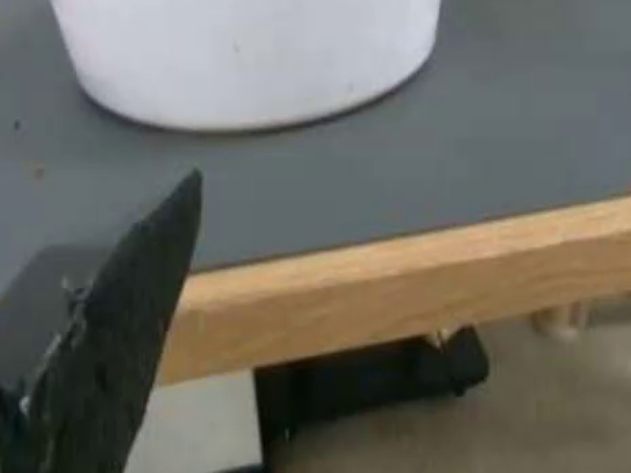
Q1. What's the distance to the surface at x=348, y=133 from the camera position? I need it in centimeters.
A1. About 30.0 cm

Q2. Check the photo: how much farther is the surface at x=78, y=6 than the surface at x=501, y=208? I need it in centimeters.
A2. About 4.6 cm

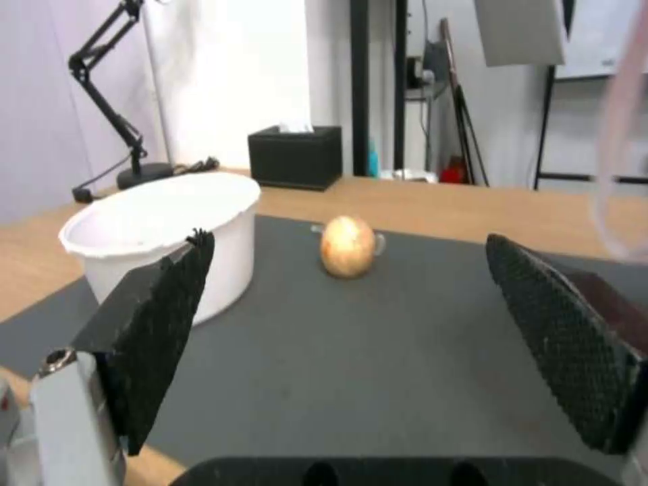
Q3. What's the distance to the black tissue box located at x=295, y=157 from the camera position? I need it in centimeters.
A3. About 75.1 cm

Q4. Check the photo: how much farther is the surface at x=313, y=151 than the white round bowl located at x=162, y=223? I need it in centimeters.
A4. About 22.7 cm

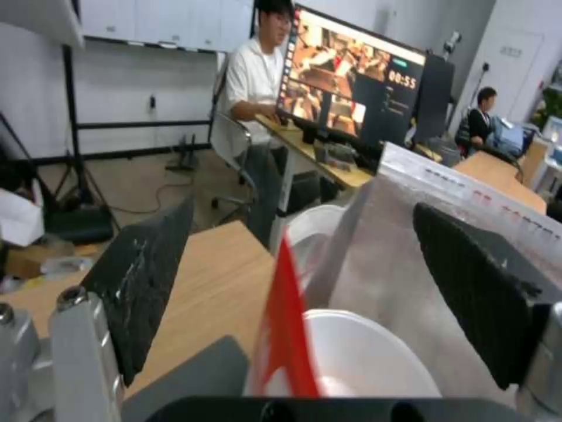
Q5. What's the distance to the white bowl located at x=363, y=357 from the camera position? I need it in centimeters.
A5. About 38.7 cm

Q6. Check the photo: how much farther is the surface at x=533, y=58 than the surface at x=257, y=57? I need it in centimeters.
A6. About 228.1 cm

